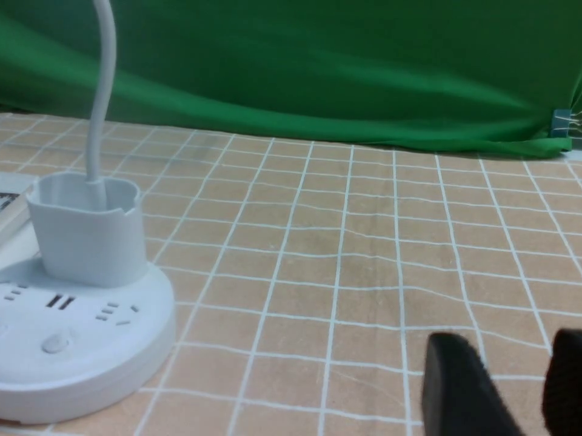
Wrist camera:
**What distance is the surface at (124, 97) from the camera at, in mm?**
Depth: 663 millimetres.

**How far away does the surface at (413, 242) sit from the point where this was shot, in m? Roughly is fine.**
I'd say 0.46 metres.

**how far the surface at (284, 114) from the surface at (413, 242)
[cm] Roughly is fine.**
They're about 27 centimetres apart.

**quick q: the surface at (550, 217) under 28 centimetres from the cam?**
no

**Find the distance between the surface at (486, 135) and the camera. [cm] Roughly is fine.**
Around 64 centimetres.

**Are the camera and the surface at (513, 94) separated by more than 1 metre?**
no

